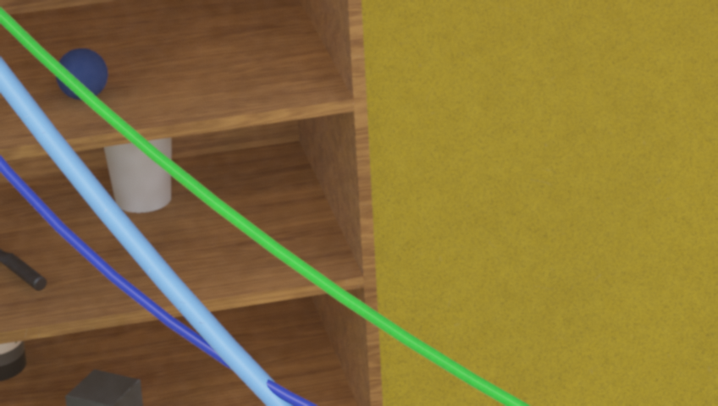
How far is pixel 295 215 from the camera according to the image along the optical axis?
77.58 inches

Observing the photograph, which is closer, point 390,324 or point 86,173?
point 390,324

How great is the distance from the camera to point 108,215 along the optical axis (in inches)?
26.22

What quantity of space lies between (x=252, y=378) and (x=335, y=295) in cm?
4.7

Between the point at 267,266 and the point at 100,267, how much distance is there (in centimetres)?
121.6

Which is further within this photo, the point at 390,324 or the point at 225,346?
the point at 225,346

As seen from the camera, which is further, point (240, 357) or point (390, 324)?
point (240, 357)

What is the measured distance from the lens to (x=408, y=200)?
9.851 feet

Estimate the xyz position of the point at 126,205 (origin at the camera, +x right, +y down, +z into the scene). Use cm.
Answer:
(-19.5, 0.2, 198.9)

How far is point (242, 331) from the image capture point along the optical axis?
211.0 cm

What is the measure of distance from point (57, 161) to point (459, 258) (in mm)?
2206

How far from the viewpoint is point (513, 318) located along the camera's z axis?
8.965 feet

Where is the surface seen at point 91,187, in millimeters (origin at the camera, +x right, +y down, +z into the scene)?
(-75, -4, 667)

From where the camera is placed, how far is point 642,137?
3.129 metres

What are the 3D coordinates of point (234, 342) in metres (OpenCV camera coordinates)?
(-0.035, 0.039, 0.661)

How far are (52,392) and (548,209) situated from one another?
1064 mm

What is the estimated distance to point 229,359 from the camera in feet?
2.165

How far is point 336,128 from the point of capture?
6.217 feet

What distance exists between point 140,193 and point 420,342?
1377 millimetres

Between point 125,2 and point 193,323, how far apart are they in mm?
1355

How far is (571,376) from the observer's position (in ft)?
8.579
